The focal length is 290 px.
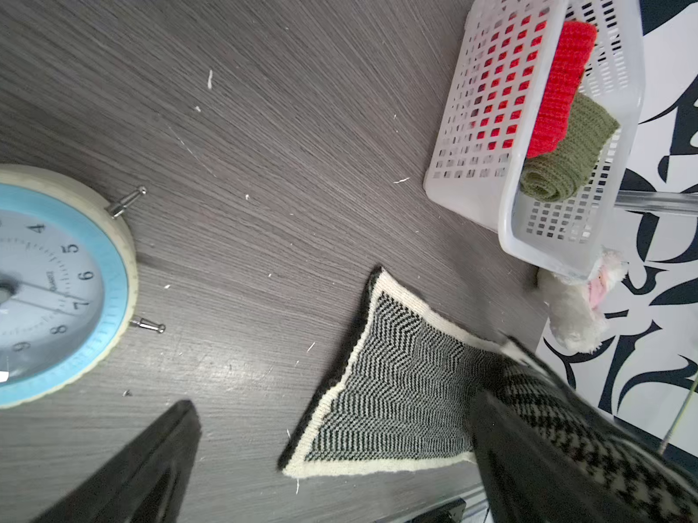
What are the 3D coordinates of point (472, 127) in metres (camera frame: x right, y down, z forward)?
(0.110, -0.113, 0.269)

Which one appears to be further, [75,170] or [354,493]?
[354,493]

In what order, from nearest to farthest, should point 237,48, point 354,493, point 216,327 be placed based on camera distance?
1. point 237,48
2. point 216,327
3. point 354,493

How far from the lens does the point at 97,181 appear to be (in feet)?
0.460

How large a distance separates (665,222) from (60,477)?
3.568 ft

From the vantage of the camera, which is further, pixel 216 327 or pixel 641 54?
pixel 641 54

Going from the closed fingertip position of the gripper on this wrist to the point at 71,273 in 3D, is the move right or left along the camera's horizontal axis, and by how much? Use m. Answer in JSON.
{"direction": "left", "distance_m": 0.101}

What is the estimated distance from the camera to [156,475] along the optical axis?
77mm

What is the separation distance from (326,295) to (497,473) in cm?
18.7

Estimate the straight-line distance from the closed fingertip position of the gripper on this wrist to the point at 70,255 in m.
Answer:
0.112

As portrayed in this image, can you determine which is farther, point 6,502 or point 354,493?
point 354,493

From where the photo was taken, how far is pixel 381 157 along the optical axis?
270mm

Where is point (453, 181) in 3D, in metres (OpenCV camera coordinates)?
(0.095, -0.069, 0.275)

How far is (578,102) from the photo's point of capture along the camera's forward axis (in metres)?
0.382

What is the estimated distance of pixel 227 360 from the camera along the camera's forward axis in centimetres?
21.1

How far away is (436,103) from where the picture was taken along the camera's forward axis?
11.90 inches

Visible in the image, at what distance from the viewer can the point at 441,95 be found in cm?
30.7

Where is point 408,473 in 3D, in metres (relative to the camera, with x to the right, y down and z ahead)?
(0.085, 0.290, 0.445)

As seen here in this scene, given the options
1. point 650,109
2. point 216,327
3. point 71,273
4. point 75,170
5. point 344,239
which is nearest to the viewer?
point 71,273

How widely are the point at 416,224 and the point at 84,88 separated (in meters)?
0.284

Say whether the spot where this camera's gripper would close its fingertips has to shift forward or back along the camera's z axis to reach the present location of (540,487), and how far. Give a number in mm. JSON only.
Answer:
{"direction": "back", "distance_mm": 27}

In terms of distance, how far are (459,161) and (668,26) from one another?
1.432 feet

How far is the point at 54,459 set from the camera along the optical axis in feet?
0.508

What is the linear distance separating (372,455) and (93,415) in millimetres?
304

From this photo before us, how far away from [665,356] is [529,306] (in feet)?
0.998

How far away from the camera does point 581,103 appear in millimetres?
382

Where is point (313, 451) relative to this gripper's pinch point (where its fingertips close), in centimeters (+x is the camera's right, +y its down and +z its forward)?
(-2.9, 12.9, 19.8)
